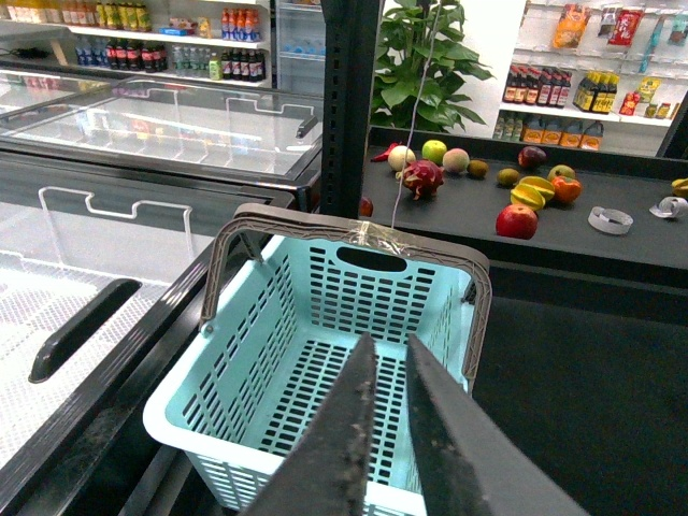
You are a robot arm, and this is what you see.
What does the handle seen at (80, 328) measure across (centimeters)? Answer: It measures about 2.9 cm.
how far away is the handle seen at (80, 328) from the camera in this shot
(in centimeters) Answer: Depth: 48.7 cm.
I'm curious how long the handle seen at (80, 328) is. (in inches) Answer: It comes to about 6.2 in.
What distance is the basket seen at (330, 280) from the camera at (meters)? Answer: Its depth is about 0.695 m.
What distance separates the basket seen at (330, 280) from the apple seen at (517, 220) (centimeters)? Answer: About 57.0 cm.
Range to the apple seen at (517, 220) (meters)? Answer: About 1.033 m.
